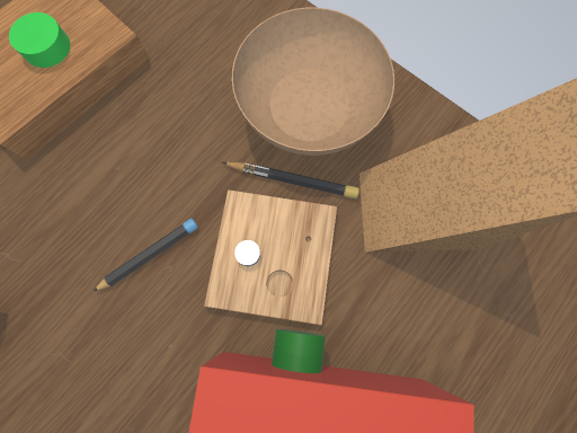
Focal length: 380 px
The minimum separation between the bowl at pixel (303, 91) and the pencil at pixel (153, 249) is 8.4 centimeters.
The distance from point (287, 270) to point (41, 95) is 23.7 centimeters.
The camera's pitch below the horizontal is 76 deg.
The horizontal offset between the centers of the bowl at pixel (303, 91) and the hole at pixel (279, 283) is 15.4 centimeters.
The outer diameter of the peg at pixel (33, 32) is 3.8 centimeters.
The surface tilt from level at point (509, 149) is 57 deg.
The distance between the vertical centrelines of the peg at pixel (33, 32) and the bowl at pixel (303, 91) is 21.9 centimeters.
